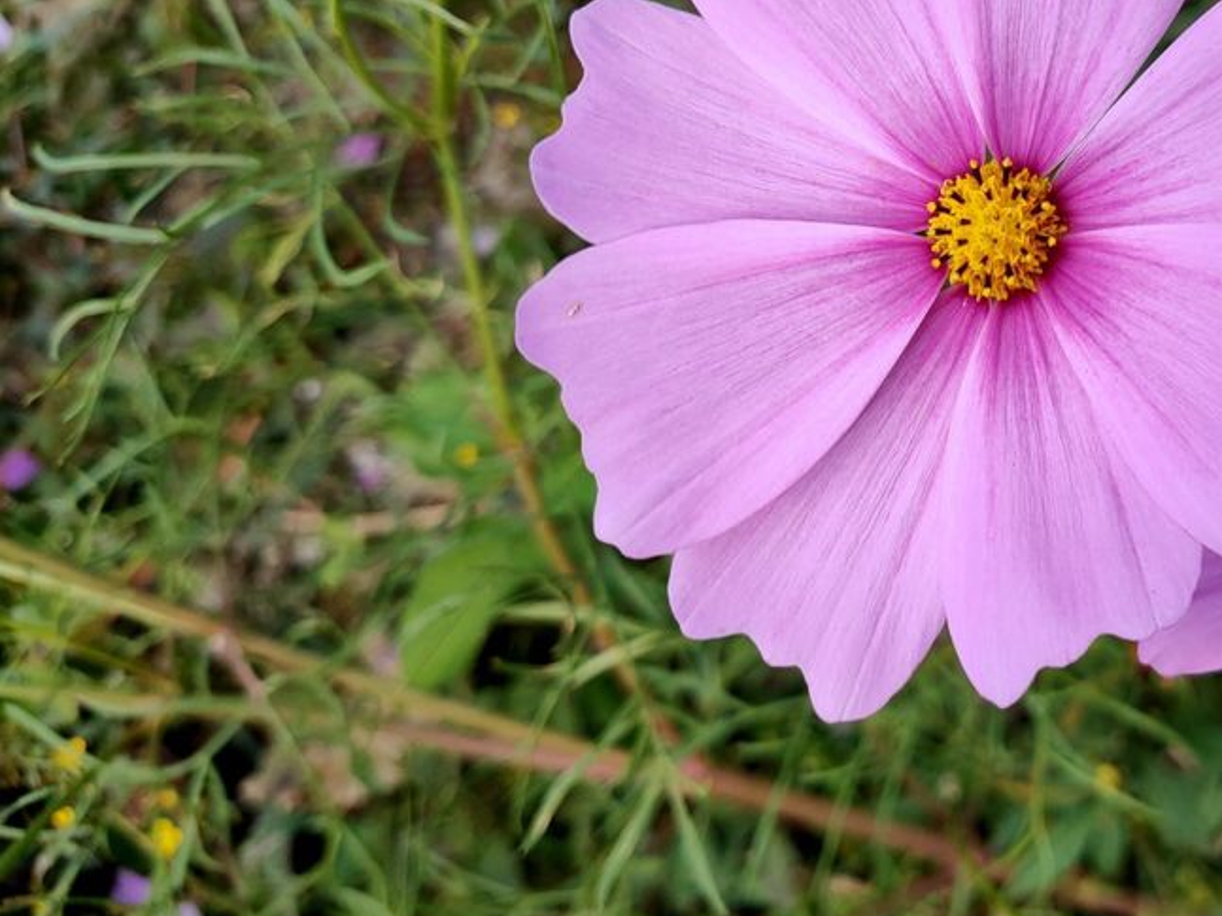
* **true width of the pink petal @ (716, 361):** 2.5 cm.
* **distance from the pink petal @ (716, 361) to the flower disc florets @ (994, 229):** 2.7 cm.
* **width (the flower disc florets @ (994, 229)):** 1.2 cm.
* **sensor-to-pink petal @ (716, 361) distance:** 20.7 cm.
